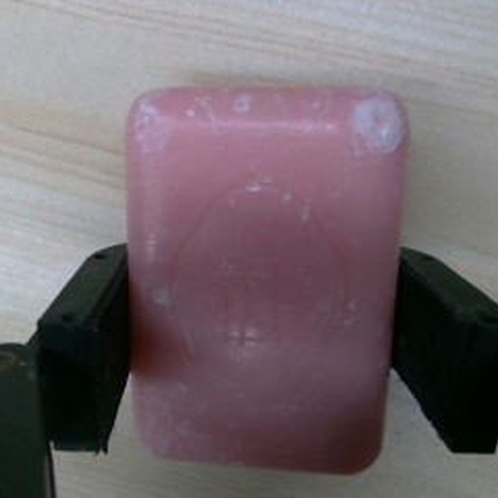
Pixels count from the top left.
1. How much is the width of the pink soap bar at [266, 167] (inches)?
Something like 1.8 inches.
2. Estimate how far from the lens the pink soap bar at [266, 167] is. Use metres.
The camera is 0.074 metres from the pink soap bar at [266, 167].
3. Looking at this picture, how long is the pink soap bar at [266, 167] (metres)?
I'd put the pink soap bar at [266, 167] at 0.068 metres.
